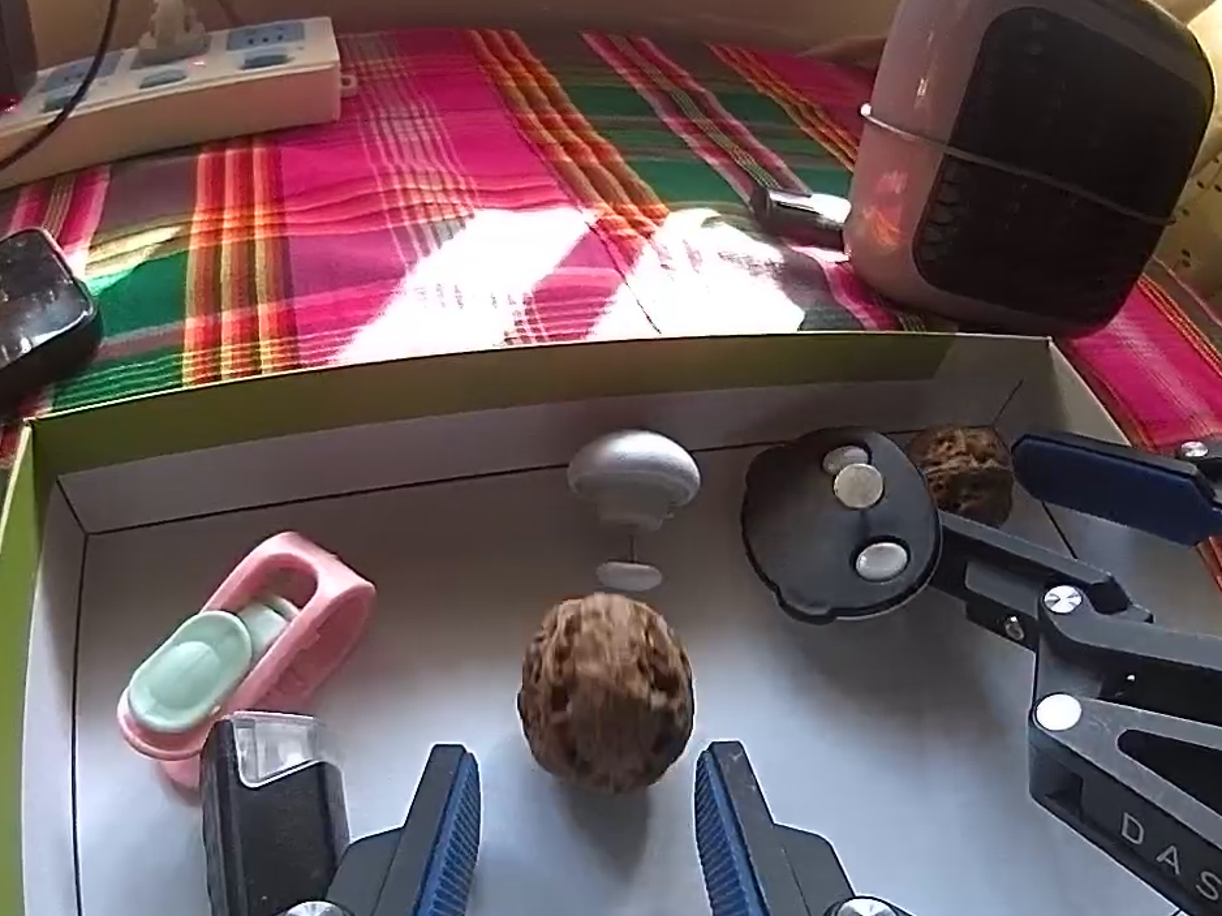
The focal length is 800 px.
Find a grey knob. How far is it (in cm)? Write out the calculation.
Location: (633, 480)
Edge pixels: (598, 438), (673, 516)
Apparent size = sqrt((673 - 598)^2 + (516 - 438)^2) = 108 px
True size ≈ 2.1 cm
Distance from the camera = focal length * true size / apparent size = 800 * 2.1 / 108 = 15.6 cm
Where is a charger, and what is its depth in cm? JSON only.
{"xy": [64, 108], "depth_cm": 21.5}
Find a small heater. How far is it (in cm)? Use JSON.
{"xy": [1028, 128], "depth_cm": 18.0}
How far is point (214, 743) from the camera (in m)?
0.10
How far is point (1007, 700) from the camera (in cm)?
15.9
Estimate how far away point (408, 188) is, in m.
0.24
